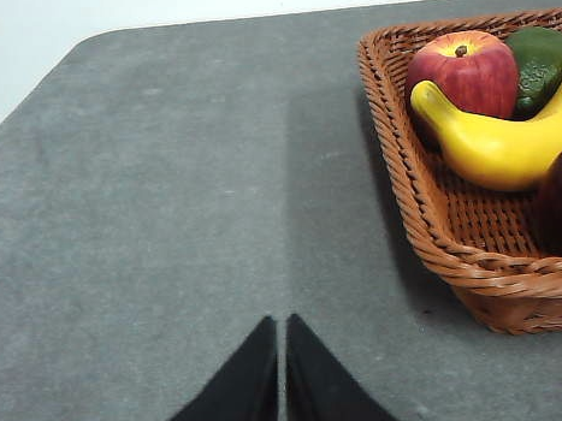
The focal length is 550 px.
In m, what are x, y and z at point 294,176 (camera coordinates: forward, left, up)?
(0.382, -0.009, 0.024)

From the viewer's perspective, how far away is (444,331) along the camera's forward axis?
25.9 centimetres

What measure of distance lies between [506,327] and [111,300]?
0.655ft

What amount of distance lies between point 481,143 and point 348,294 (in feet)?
0.351

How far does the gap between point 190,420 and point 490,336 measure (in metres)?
0.207

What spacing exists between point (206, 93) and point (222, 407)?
455 millimetres

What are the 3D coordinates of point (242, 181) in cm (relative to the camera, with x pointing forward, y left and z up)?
(38.2, 2.7, 2.1)

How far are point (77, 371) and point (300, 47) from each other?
0.434 metres

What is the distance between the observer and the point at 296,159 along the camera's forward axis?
399 mm

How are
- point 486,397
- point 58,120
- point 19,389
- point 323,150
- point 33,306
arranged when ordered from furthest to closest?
point 58,120 > point 323,150 > point 33,306 > point 19,389 > point 486,397

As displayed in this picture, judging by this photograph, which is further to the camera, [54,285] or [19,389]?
[54,285]

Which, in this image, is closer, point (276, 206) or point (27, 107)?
point (276, 206)

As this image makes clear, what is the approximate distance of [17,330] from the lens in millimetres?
288

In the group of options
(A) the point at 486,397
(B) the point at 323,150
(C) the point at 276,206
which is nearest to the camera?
(A) the point at 486,397

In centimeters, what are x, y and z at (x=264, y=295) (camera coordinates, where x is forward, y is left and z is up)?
(29.1, 0.9, -4.5)

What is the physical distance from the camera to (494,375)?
238 millimetres

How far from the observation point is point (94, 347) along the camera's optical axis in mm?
273

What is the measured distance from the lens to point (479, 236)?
297 millimetres

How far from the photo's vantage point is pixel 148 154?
0.426m

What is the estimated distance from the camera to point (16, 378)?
26.3 cm

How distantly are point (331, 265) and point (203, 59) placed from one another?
0.367 m

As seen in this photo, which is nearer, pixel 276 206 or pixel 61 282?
pixel 61 282

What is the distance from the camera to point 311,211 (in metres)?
0.347
